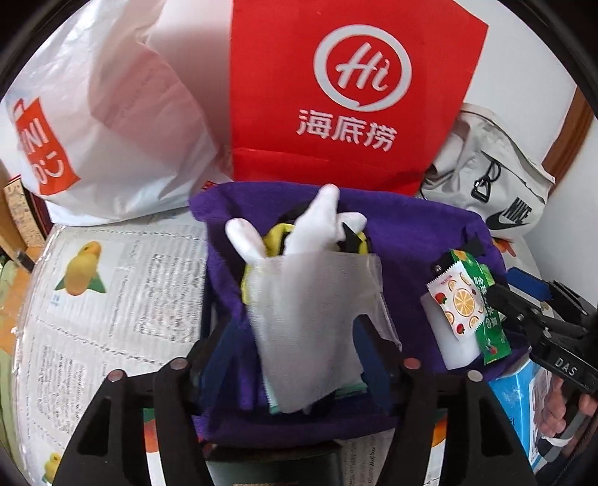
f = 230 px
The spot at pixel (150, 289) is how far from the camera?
That's 6.7 inches.
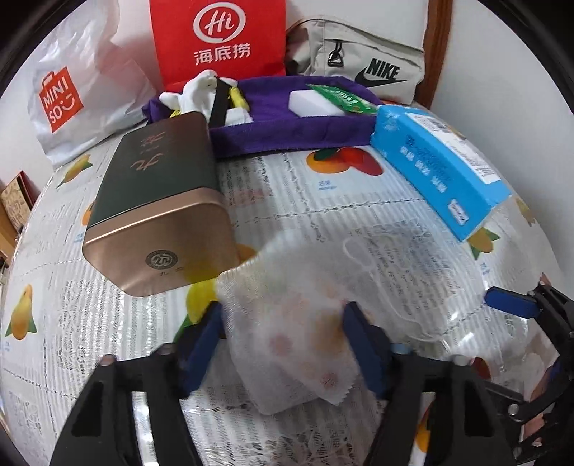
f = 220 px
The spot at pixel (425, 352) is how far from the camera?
That's 4.2 inches.
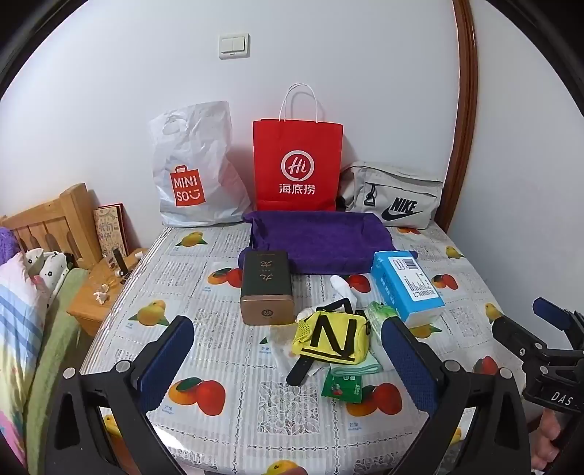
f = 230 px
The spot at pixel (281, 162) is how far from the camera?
That's 21.5 inches.
